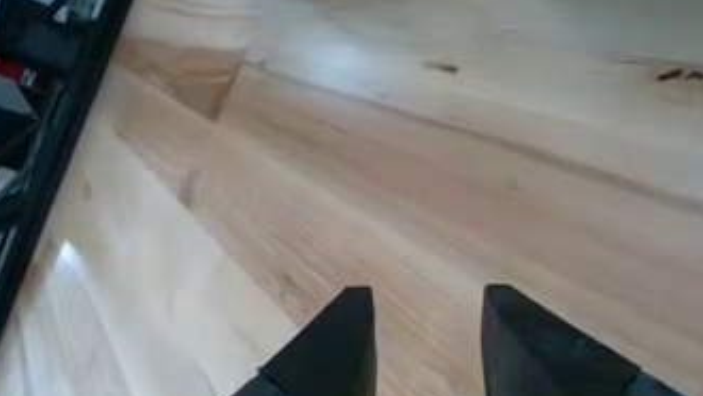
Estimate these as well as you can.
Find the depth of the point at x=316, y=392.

0.069 m.

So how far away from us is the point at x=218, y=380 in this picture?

0.258 m.

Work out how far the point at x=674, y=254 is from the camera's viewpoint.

0.129 m.

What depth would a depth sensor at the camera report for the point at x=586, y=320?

0.140 m.

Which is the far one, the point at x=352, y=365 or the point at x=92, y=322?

The point at x=92, y=322.

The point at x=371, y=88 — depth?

0.235 m.

